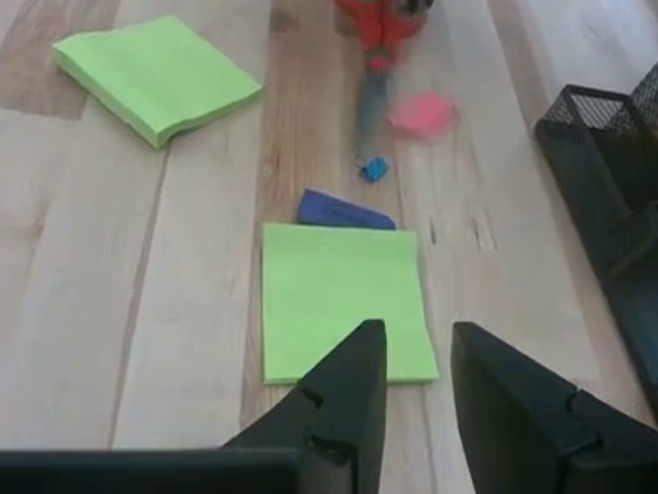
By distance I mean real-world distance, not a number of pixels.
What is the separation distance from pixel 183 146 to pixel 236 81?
0.06 meters

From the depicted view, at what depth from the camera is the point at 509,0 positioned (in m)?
0.45

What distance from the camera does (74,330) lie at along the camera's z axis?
8.55 inches

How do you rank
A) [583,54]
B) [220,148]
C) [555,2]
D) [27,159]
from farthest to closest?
[555,2]
[583,54]
[220,148]
[27,159]

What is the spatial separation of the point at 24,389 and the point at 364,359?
16.7 centimetres

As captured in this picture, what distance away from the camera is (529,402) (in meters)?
0.07

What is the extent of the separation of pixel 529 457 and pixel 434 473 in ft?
0.54

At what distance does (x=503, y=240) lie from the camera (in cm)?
29.5

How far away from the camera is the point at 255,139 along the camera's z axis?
29.3cm

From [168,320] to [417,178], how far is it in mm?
156

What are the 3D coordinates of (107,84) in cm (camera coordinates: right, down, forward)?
(-10.8, -8.0, 27.5)

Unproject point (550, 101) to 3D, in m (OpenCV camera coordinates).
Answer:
(0.160, -0.106, 0.381)

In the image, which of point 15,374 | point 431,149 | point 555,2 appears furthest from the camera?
point 555,2

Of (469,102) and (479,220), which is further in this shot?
(469,102)

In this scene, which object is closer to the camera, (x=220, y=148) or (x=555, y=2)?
(x=220, y=148)

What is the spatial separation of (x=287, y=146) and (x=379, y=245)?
7.8 centimetres

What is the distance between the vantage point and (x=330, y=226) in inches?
10.37

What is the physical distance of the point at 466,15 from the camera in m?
0.42

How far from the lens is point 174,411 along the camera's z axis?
208 mm

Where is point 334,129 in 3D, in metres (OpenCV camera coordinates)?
(0.004, -0.067, 0.312)

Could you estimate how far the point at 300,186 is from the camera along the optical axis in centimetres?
28.3

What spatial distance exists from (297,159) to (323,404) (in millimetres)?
233

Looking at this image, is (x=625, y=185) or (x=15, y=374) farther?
(x=625, y=185)
